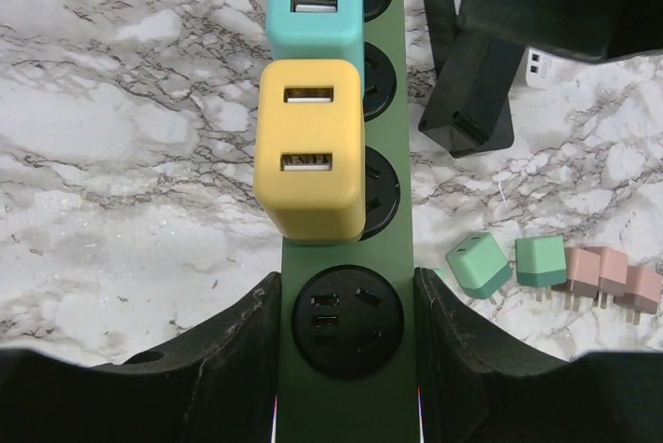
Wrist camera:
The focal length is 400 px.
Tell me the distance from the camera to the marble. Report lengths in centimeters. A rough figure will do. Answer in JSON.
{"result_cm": 26}
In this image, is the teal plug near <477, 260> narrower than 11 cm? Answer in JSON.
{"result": true}
